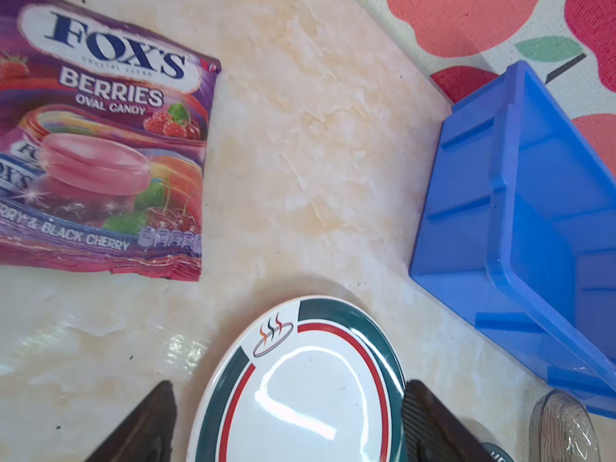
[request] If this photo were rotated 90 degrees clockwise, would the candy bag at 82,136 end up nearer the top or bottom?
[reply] Top.
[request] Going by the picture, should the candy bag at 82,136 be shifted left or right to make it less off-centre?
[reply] Right.
